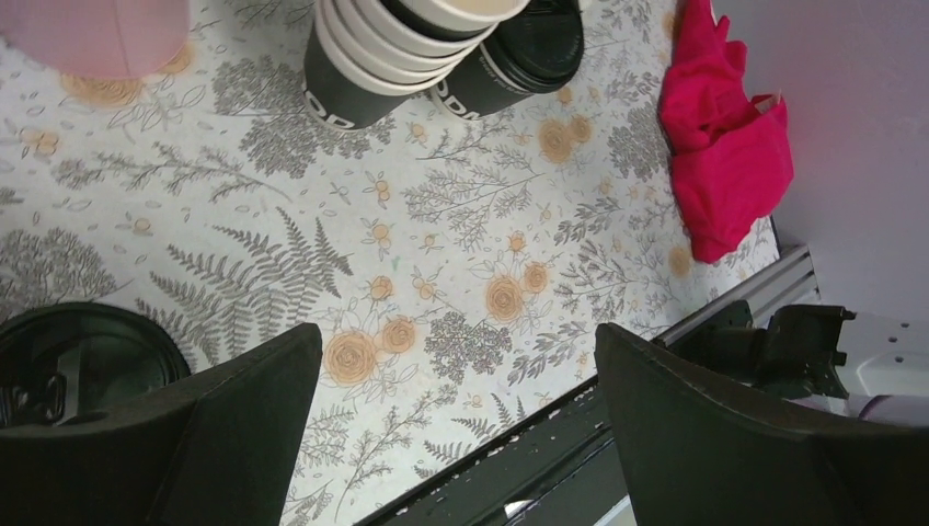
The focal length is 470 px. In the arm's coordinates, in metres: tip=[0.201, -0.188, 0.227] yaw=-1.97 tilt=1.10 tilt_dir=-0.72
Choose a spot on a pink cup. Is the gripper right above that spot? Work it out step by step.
Pink cup: at (101, 38)
Spot straight below the gripper: (304, 329)
Error right in the image ~ -0.129 m
Error up in the image ~ 0.167 m
Image right, in the arm's axes = (cos(yaw), sin(yaw)) = (cos(-1.97), sin(-1.97)) = (-0.389, -0.921)
Image up, in the arm's axes = (-sin(yaw), cos(yaw)) = (0.921, -0.389)
Move = error right * image right + error up * image up = -0.129 * (-0.389, -0.921) + 0.167 * (0.921, -0.389) = (0.204, 0.054) m
New position = tip + move = (0.201, -0.188) + (0.204, 0.054) = (0.405, -0.134) m
Length of the move = sqrt(0.204**2 + 0.054**2) = 0.211 m
Lined up (within 0.02 m)? 0.211 >= 0.02, so no
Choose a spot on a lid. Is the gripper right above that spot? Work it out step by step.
Lid: at (540, 37)
Spot straight below the gripper: (304, 329)
Error right in the image ~ 0.119 m
Error up in the image ~ 0.197 m
Image right, in the arm's axes = (cos(yaw), sin(yaw)) = (cos(-1.97), sin(-1.97)) = (-0.389, -0.921)
Image up, in the arm's axes = (-sin(yaw), cos(yaw)) = (0.921, -0.389)
Move = error right * image right + error up * image up = 0.119 * (-0.389, -0.921) + 0.197 * (0.921, -0.389) = (0.135, -0.186) m
New position = tip + move = (0.201, -0.188) + (0.135, -0.186) = (0.336, -0.374) m
Length of the move = sqrt(0.135**2 + (-0.186)**2) = 0.230 m
Lined up (within 0.02 m)? 0.230 >= 0.02, so no
